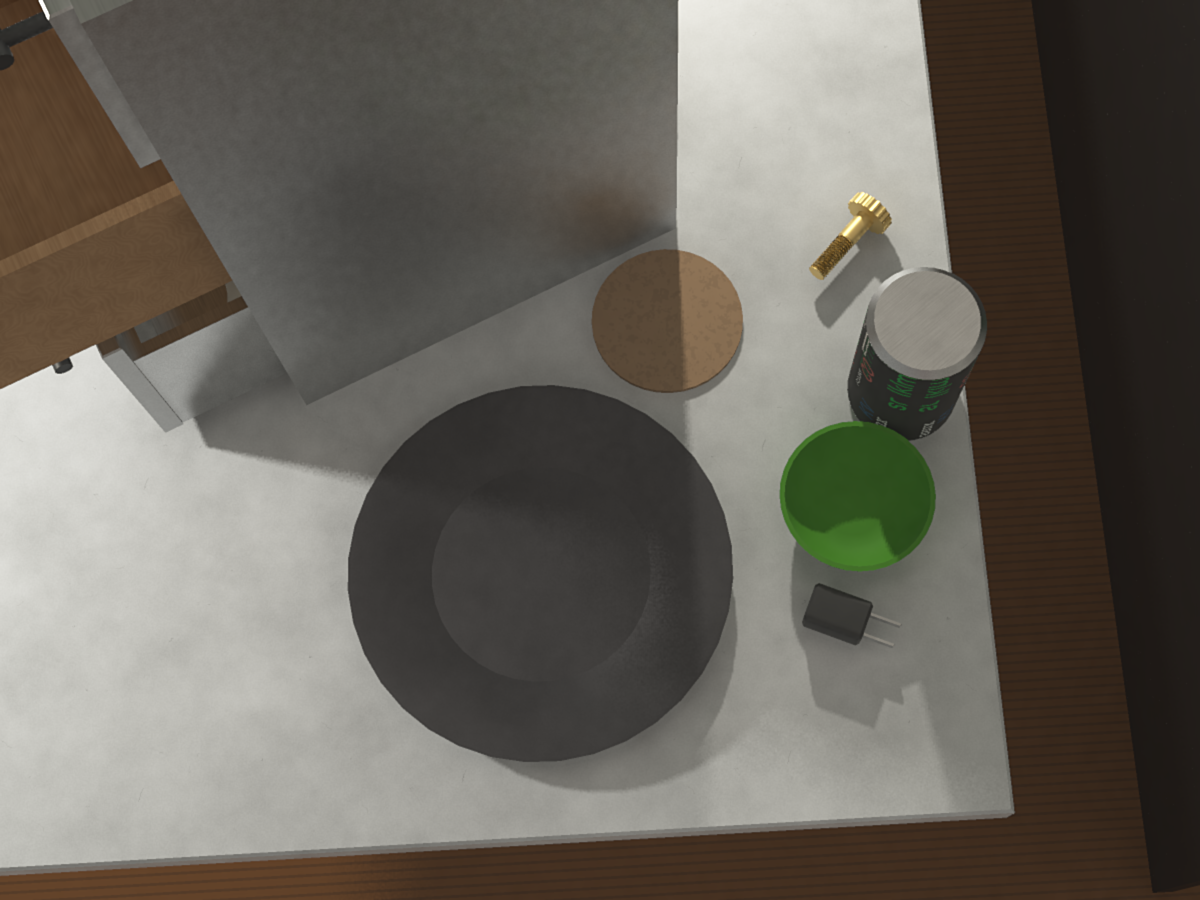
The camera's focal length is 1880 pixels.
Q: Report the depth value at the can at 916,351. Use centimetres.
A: About 102.2 centimetres.
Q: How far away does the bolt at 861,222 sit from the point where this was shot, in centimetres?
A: About 115.5 centimetres.
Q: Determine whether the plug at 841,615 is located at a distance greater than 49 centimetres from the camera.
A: Yes.
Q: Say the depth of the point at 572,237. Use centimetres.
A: About 111.6 centimetres.
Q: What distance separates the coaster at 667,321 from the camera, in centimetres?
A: About 115.8 centimetres.
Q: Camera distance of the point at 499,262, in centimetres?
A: About 109.8 centimetres.
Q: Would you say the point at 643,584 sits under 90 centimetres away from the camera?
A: No.
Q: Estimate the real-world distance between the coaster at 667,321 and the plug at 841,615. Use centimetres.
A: About 21.4 centimetres.
